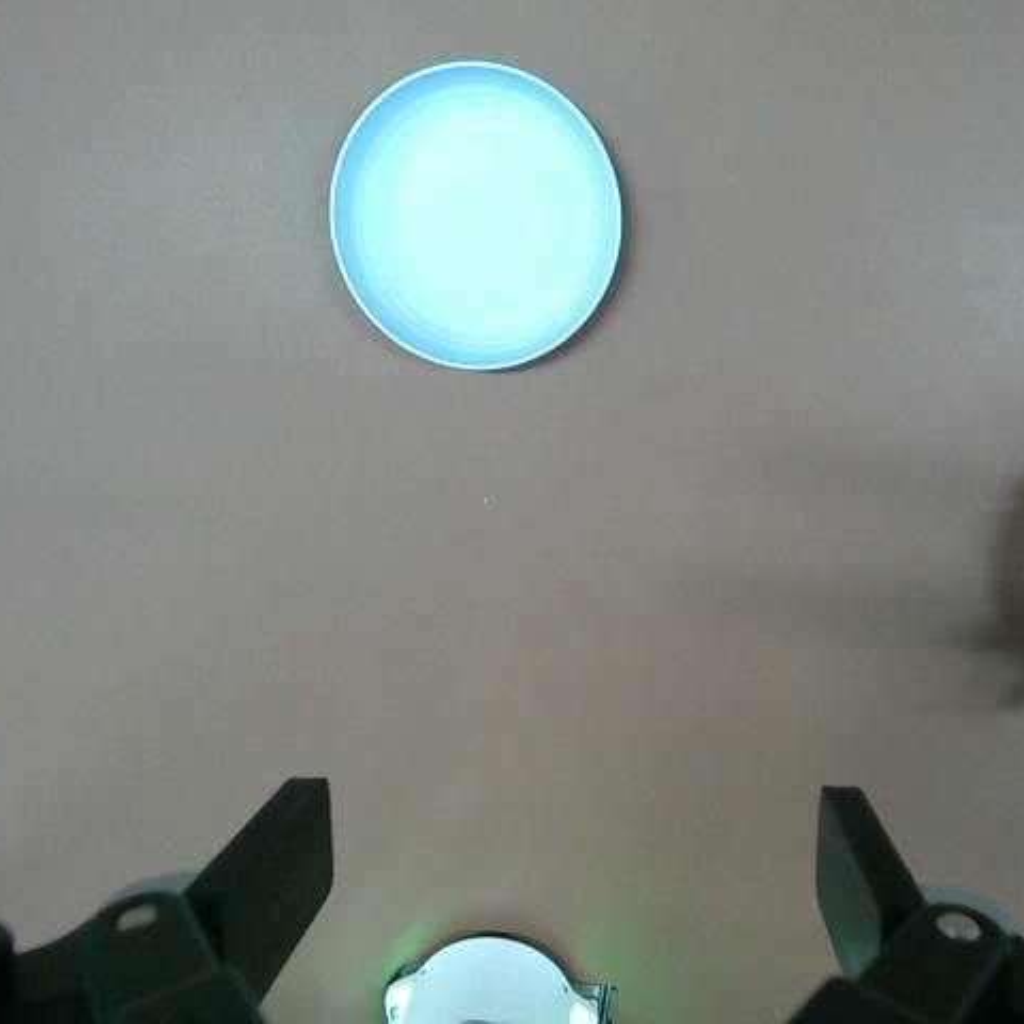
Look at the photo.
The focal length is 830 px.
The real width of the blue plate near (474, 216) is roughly 0.198 metres.
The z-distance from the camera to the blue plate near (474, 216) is 0.568 metres.
